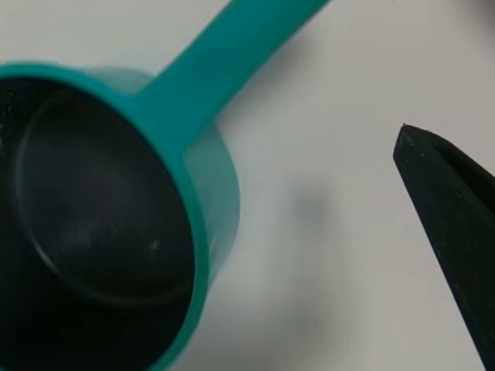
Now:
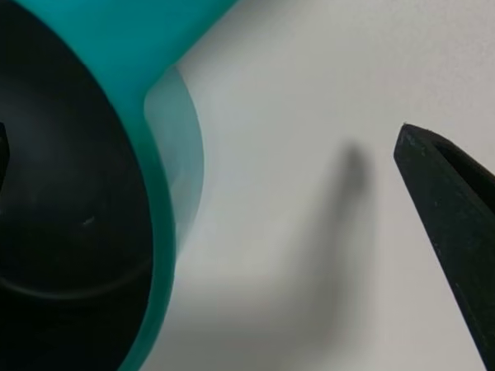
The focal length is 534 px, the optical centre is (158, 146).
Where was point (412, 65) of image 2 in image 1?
[392, 115]
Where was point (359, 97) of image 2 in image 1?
[355, 141]
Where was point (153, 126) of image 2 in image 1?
[189, 175]
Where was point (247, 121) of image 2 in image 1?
[272, 164]
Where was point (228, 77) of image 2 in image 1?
[254, 132]
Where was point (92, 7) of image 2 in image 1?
[145, 104]
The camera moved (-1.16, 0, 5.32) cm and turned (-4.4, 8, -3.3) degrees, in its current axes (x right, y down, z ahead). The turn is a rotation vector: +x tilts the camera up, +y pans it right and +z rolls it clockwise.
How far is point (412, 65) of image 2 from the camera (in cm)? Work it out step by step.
Match in image 1: (392, 115)
Lens distortion: small
Without the rotation = (392, 115) rotated by (4.4, -8, 3.3) degrees = (311, 87)
Shift in x = 311 - 412 = -101 px
Pixels from centre = 311 - 158 = 153 px
Depth = (focal length × move right - pixels from centre × move ahead) / shift = (534 × (-1.16) - 153 × 5.32) / (-101) = (-619.44 - 813.96) / (-101) = -1433.4 / (-101) = 14.2 cm
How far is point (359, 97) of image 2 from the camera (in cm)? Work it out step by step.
Match in image 1: (355, 141)
Lens distortion: small
Without the rotation = (355, 141) rotated by (4.4, -8, 3.3) degrees = (275, 110)
Shift in x = 275 - 359 = -84 px
Pixels from centre = 275 - 158 = 117 px
Depth = (focal length × move right - pixels from centre × move ahead) / shift = (534 × (-1.16) - 117 × 5.32) / (-84) = (-619.44 - 622.44) / (-84) = -1241.88 / (-84) = 14.8 cm
